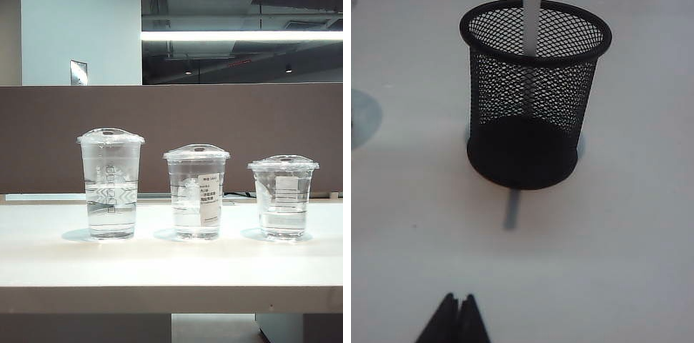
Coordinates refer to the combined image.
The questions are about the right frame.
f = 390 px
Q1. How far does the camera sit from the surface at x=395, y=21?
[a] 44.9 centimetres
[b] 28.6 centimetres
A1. [a] 44.9 centimetres

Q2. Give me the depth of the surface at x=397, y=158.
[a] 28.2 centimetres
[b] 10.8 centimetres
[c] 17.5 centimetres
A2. [a] 28.2 centimetres

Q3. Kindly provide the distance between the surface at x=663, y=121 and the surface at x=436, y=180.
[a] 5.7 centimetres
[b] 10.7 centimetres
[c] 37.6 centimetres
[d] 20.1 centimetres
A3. [d] 20.1 centimetres

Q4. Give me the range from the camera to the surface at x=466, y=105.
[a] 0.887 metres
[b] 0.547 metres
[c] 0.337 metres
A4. [c] 0.337 metres

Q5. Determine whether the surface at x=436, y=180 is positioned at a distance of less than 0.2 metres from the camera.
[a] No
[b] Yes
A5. [a] No

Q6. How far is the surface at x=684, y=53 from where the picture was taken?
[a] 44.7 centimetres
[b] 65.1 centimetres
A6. [a] 44.7 centimetres

